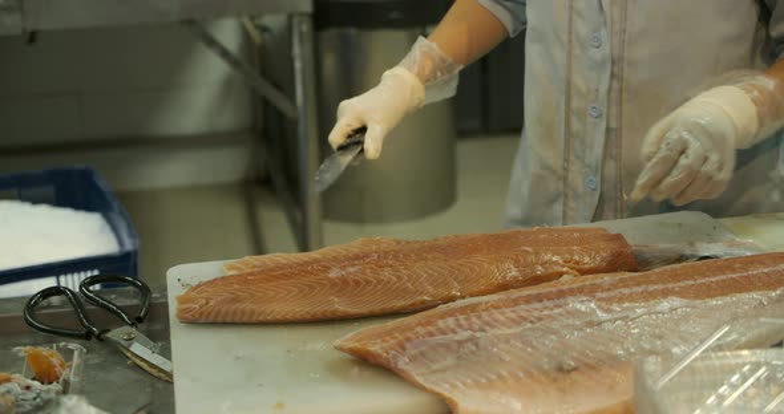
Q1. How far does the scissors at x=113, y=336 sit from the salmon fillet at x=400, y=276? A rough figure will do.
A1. approximately 34 cm

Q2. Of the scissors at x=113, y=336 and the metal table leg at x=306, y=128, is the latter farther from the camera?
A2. yes

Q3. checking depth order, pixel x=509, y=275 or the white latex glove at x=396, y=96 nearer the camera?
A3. pixel x=509, y=275

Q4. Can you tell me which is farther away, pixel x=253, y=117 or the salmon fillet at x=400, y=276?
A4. pixel x=253, y=117

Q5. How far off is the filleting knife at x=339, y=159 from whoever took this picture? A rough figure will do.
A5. approximately 199 cm

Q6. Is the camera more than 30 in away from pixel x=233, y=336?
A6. yes

